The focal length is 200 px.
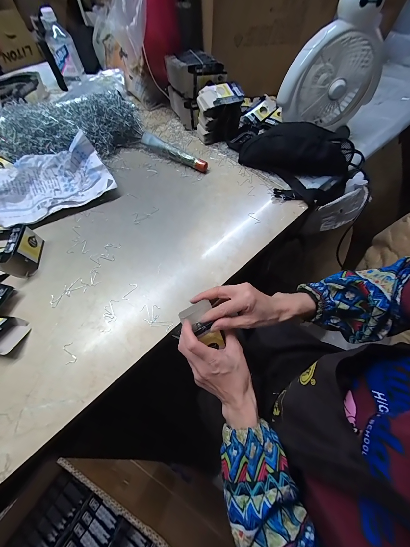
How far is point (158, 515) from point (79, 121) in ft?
2.73

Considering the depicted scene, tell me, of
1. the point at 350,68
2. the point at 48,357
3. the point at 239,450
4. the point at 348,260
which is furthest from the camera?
the point at 348,260

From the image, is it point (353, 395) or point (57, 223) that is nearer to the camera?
point (353, 395)

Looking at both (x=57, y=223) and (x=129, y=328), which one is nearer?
(x=129, y=328)

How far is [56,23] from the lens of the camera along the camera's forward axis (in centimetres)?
59.5

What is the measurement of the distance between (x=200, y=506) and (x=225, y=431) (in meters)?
0.31

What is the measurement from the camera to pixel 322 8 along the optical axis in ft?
1.85

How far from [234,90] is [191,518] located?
98.4 cm

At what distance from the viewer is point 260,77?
2.323 ft

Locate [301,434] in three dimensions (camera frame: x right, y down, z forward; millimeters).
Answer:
(131, 219, 278)

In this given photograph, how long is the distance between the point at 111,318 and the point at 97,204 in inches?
11.72

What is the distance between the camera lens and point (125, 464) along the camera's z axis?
0.41 m

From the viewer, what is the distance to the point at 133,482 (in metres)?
0.36

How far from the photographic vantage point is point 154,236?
0.46 meters

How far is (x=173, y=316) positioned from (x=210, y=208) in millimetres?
277

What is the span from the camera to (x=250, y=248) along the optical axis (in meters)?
0.45

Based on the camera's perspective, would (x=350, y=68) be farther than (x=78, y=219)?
Yes

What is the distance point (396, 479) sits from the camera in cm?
16.2

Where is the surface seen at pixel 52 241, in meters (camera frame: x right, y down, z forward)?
(-0.336, -0.071, 0.450)

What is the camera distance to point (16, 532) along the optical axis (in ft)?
1.17

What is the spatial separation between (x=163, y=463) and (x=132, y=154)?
0.83 m

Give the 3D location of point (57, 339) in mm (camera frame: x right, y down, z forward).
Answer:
(-259, 115, 358)

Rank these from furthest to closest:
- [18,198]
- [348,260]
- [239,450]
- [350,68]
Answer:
[348,260] → [350,68] → [18,198] → [239,450]
